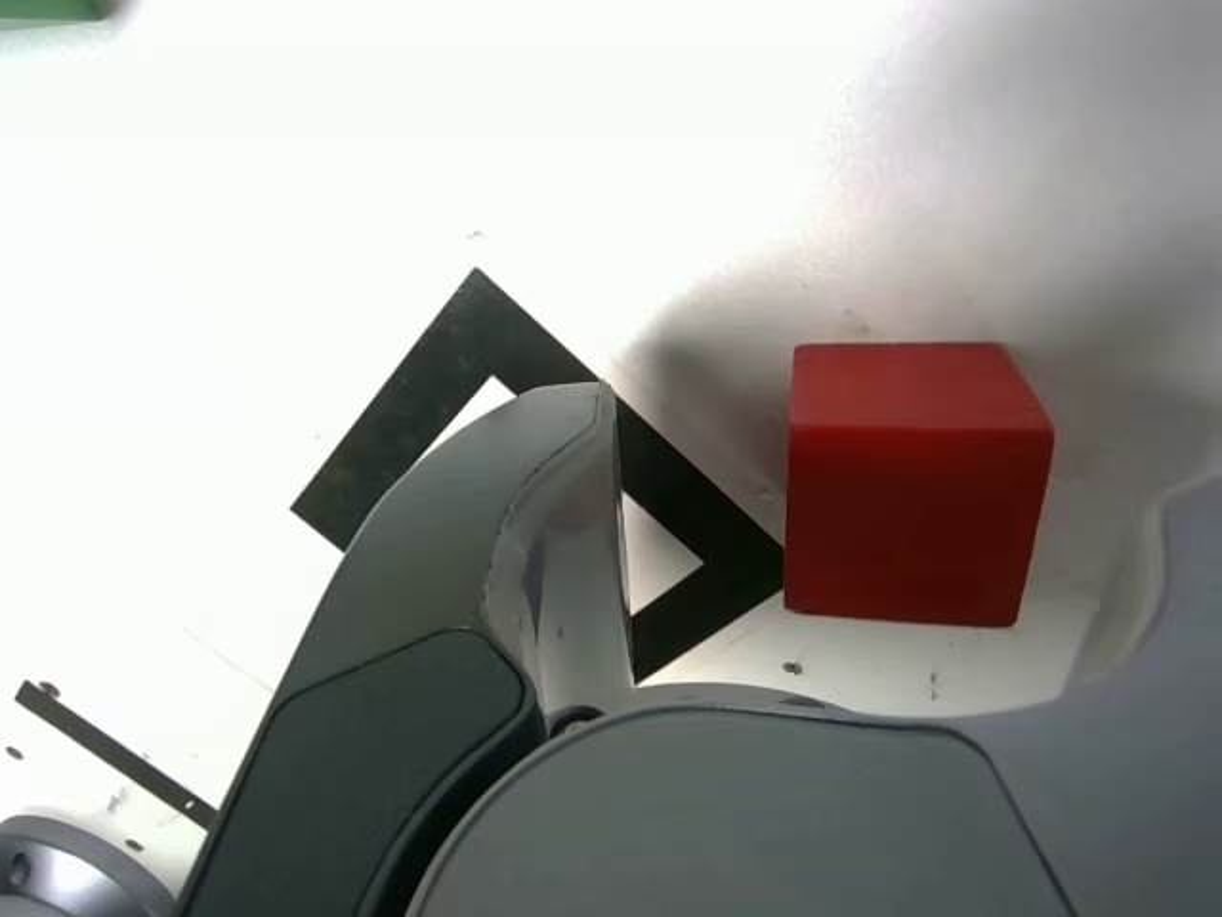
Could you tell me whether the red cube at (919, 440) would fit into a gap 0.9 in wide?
nope
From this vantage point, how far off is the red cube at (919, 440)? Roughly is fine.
0.12 m
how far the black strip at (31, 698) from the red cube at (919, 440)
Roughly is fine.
0.35 m
